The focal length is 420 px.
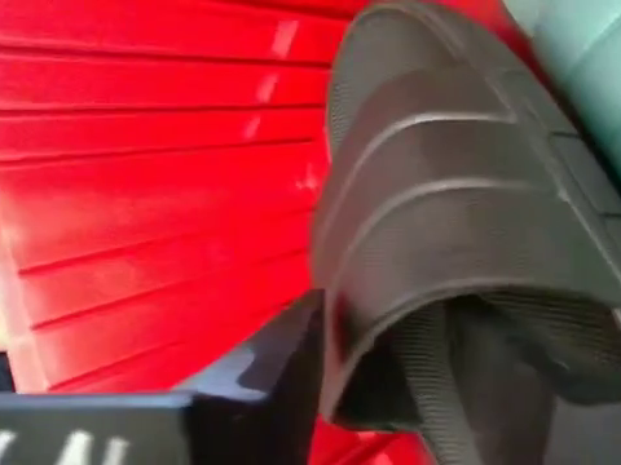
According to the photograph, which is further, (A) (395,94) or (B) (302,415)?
(A) (395,94)

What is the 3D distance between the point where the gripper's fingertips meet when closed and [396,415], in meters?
0.046

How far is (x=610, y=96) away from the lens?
10.5 centimetres

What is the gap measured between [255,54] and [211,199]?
96mm

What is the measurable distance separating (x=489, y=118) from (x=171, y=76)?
15.6cm

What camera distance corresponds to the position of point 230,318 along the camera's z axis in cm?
24.2

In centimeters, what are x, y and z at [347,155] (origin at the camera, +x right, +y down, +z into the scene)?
(1.2, -2.4, 13.2)

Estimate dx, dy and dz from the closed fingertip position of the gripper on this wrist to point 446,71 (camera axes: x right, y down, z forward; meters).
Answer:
(0.018, -0.065, 0.009)

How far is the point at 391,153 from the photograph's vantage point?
4.40 inches

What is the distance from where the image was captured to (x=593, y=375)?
0.191 feet

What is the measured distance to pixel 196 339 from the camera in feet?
0.753

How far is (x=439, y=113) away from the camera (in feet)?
0.356

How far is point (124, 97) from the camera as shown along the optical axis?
0.203 meters

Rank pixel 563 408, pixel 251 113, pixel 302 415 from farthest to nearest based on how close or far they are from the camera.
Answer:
pixel 251 113 > pixel 302 415 > pixel 563 408

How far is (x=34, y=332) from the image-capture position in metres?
0.207

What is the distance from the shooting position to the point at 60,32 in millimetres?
167

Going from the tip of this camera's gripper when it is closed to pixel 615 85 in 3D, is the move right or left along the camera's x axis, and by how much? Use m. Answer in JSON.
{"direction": "right", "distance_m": 0.060}

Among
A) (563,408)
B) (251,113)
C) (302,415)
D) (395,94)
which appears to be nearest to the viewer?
(563,408)

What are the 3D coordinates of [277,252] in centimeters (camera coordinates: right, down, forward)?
(-2.1, 1.3, 27.6)

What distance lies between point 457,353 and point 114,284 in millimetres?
193

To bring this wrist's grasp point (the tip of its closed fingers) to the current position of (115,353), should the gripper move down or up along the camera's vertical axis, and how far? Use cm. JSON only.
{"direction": "down", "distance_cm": 4.0}

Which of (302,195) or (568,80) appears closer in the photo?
(568,80)

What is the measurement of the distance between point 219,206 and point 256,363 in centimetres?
21.6

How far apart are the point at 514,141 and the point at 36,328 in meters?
0.221

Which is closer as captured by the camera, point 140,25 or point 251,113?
point 140,25

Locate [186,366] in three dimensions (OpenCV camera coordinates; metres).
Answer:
(-0.063, 0.069, 0.221)

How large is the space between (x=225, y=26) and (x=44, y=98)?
0.083 m
